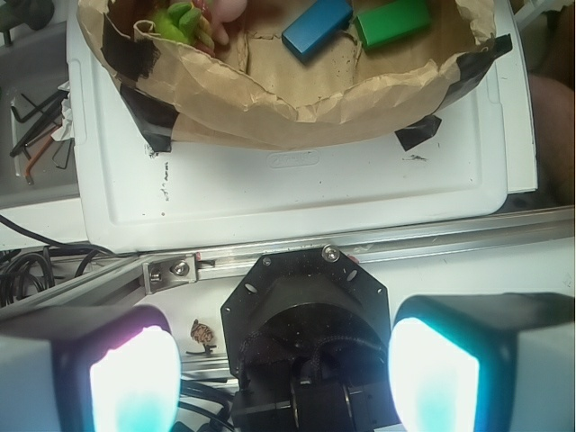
Prompt: does the white tray located at column 296, row 193 sit further than 17 cm away from the lens
Yes or no?
Response: yes

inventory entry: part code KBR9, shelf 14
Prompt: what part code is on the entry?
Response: the part code on the entry is KBR9.

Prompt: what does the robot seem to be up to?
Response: probably picking or placing small items in a container

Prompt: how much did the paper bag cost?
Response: i can't tell what the bag cost from a photo.

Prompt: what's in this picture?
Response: a cut-down brown paper bag with black tape holds a few colourful items on a white plastic surface, with metal rails, cables, hex keys and a black mount around it, and two glowing gripper fingers at the bottom.

